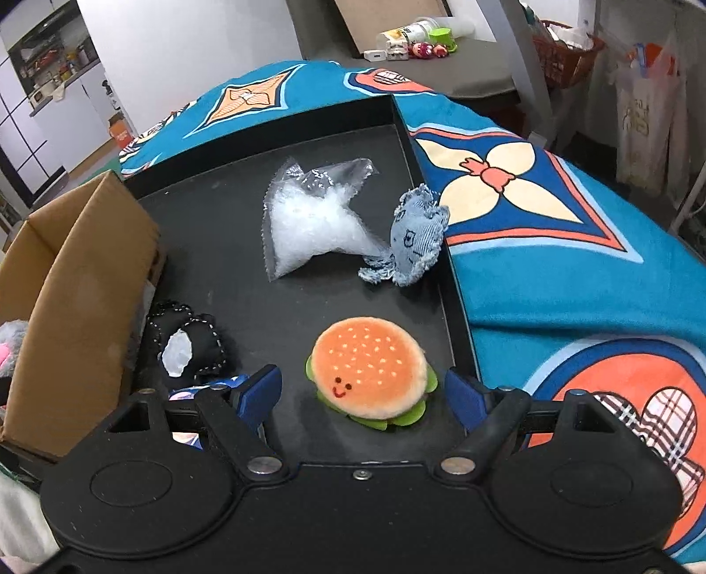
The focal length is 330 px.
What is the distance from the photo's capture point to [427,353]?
7.04 inches

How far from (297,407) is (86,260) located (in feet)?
0.550

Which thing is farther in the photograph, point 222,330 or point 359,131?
point 359,131

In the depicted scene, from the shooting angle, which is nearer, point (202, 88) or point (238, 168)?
point (238, 168)

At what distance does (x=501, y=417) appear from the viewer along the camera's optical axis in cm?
7.4

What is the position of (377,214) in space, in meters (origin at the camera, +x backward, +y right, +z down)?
(-0.238, 0.011, -0.056)

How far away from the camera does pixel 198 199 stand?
0.299 m

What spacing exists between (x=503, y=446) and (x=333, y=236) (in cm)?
15.8

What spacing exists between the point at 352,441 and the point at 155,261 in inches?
8.40

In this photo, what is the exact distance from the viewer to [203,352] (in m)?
0.181

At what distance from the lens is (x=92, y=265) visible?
0.164 m

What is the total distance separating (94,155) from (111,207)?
278.6 centimetres

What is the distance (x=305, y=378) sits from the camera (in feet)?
0.593

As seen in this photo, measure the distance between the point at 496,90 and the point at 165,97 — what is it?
4.844 ft

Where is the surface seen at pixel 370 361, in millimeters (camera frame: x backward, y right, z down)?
(-147, 4, 32)

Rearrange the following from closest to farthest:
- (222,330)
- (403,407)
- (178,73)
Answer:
1. (403,407)
2. (222,330)
3. (178,73)

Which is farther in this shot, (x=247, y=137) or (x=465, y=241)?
(x=247, y=137)

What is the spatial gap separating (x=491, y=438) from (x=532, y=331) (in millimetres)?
131

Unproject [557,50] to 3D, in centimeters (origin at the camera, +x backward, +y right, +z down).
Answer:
(-34.1, 30.3, -37.2)

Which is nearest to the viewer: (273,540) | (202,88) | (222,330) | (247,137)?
(273,540)

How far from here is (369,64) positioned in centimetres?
56.8

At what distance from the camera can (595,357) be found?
15.6cm

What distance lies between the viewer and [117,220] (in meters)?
0.188
